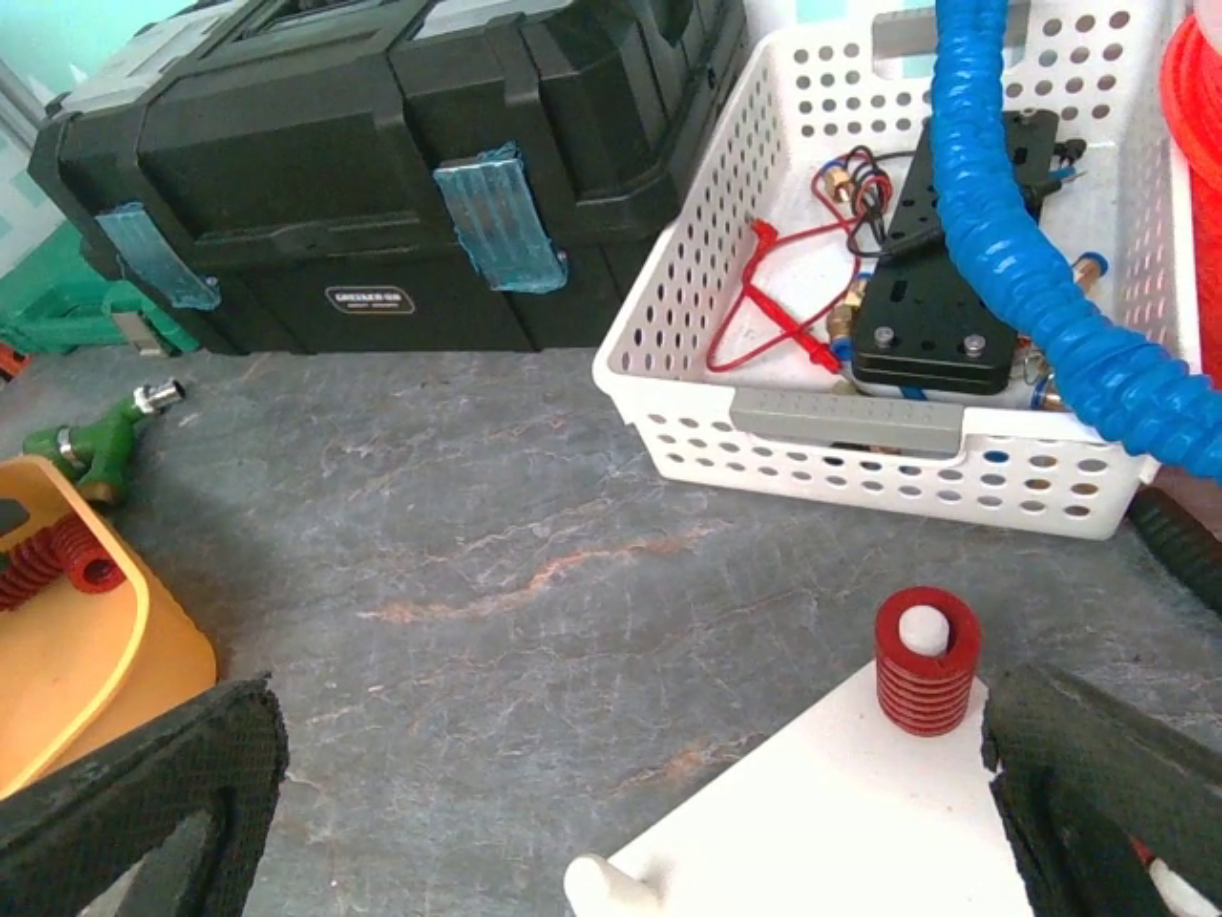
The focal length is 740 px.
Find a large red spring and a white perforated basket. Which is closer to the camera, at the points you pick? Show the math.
Large red spring: pixel (923, 688), depth ≈ 21.9 cm
White perforated basket: pixel (816, 94), depth ≈ 45.2 cm
Depths: 21.9 < 45.2
Closer: large red spring
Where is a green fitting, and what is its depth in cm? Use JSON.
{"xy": [90, 457], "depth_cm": 49.1}
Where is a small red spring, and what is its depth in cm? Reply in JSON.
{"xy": [86, 564], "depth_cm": 41.8}
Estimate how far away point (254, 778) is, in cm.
9.0
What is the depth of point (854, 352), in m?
0.342
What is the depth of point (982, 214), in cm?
26.1
